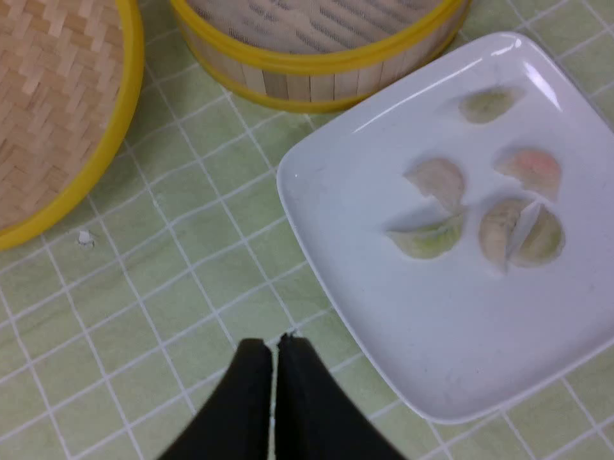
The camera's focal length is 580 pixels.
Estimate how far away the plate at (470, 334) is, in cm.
41.7
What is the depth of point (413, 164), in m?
0.447
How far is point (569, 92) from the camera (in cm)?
43.5
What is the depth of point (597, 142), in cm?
43.0
